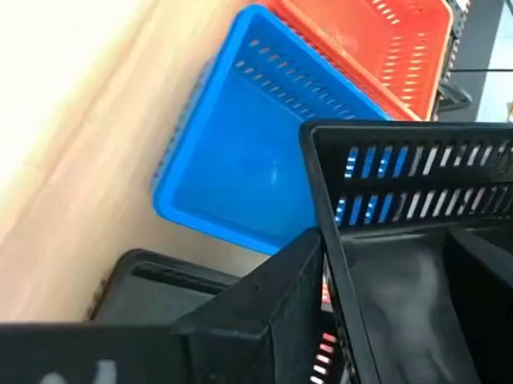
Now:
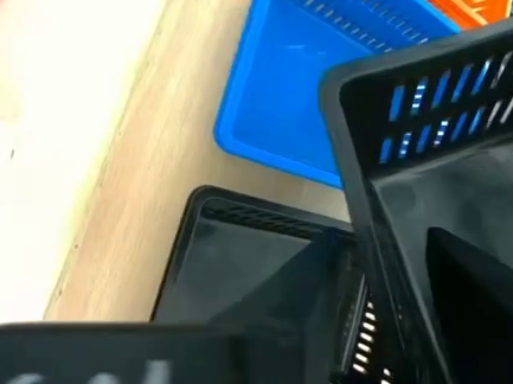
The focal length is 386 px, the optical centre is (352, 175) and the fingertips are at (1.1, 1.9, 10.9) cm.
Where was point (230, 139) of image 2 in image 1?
[169, 205]
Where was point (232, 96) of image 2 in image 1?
[178, 162]
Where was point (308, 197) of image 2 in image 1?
[241, 266]
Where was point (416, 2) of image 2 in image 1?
[352, 91]
